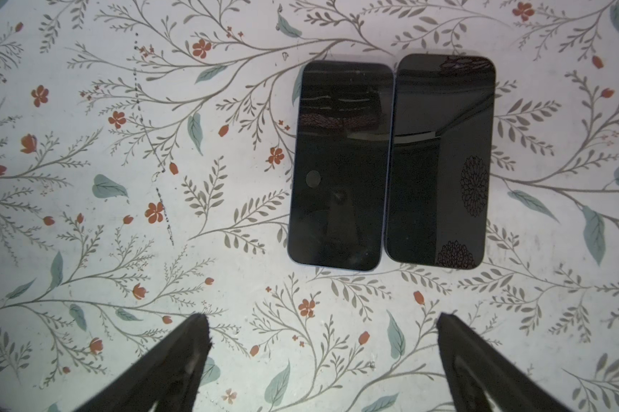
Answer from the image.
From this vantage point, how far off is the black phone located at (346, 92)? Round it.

approximately 0.19 meters

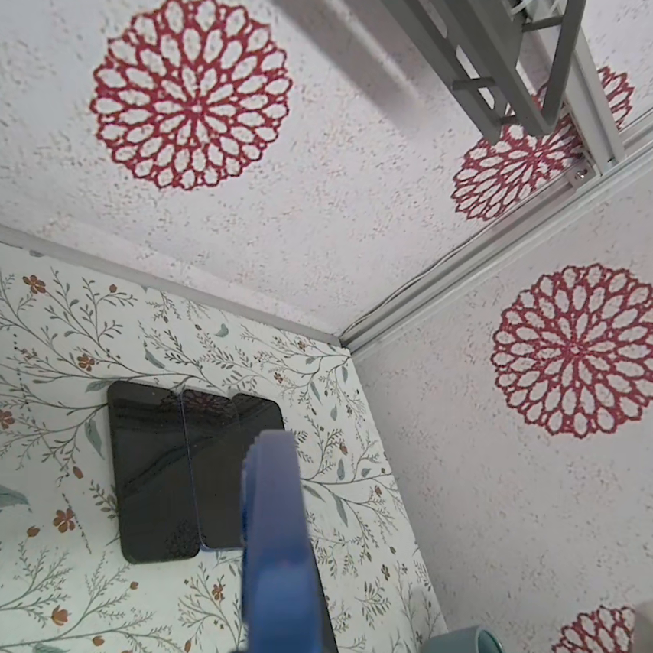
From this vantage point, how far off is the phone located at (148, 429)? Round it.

approximately 0.44 meters

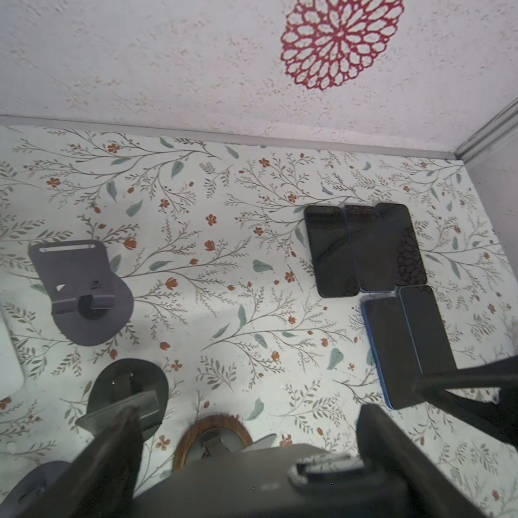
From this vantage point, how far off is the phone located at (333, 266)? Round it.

approximately 0.44 meters

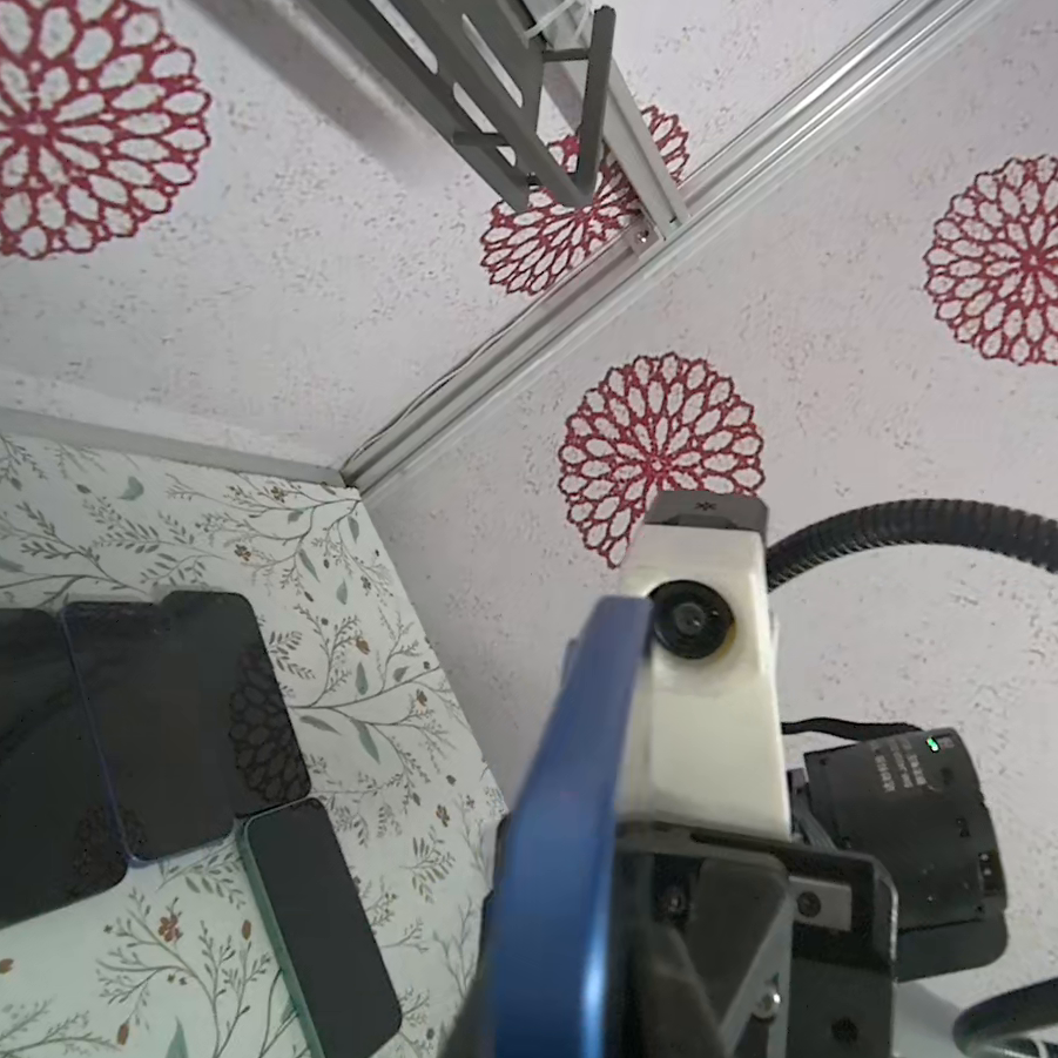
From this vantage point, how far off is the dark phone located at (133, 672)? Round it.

approximately 0.45 meters

